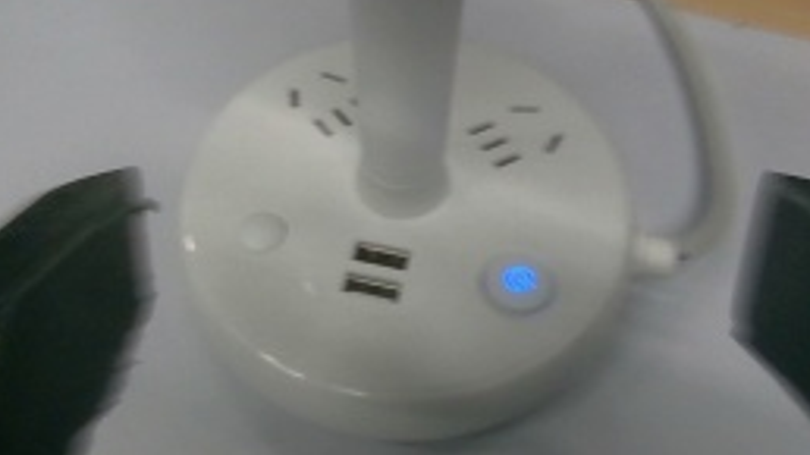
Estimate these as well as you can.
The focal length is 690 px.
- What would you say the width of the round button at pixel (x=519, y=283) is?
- 0.016 metres
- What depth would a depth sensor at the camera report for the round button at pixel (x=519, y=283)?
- 0.157 metres
